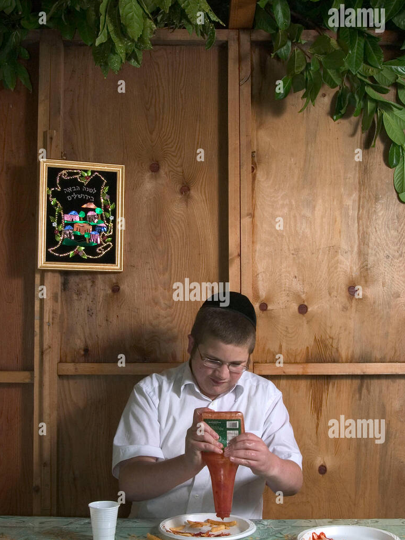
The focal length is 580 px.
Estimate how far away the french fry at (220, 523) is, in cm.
171.1
